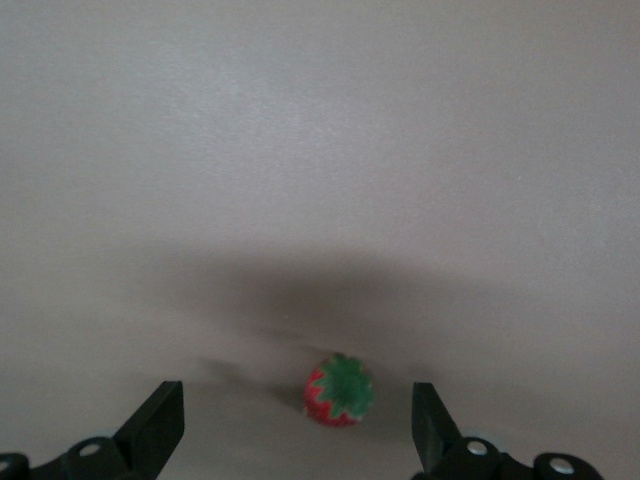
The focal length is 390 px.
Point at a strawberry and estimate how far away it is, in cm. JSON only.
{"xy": [338, 392], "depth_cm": 17.5}
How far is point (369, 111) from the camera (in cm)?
18.0
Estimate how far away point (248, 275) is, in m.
0.18
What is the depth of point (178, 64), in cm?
17.3
